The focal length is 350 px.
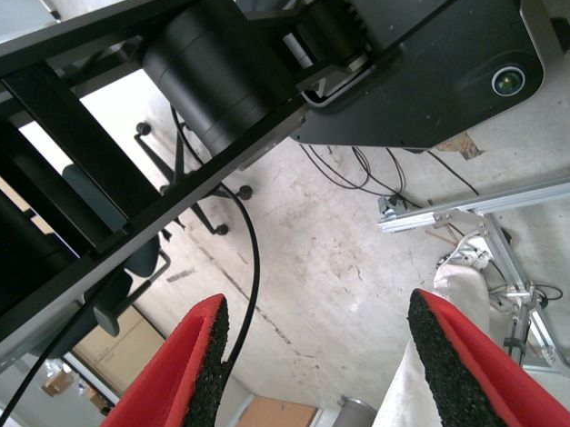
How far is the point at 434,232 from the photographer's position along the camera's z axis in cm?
125.8

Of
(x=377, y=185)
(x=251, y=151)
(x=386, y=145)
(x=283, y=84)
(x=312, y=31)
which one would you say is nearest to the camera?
(x=251, y=151)

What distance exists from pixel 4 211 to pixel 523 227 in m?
1.226

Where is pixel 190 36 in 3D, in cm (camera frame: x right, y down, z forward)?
(-8.8, -16.4, 32.7)

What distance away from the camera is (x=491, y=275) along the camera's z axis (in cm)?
116.0

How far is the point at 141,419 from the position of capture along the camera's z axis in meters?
0.060

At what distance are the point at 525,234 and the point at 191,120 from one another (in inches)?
43.22

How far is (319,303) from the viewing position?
1989 mm

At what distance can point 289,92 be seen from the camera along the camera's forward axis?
0.369 m

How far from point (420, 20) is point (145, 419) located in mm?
767

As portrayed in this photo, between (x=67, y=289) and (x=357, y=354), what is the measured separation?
6.953ft

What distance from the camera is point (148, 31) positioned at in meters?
0.313

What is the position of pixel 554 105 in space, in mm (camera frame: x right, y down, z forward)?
(650, -260, 835)

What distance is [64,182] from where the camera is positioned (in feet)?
1.017

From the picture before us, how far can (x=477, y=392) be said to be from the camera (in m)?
0.063

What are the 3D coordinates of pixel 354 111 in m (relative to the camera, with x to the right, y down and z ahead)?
(0.154, -0.228, 0.785)

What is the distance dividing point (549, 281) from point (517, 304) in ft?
0.576

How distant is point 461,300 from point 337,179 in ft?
1.989

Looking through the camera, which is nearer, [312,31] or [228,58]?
[228,58]

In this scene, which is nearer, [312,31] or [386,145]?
[312,31]

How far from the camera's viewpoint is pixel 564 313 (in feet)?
3.761

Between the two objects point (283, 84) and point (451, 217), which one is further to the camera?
point (451, 217)

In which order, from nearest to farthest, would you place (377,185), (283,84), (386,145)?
(283,84)
(386,145)
(377,185)
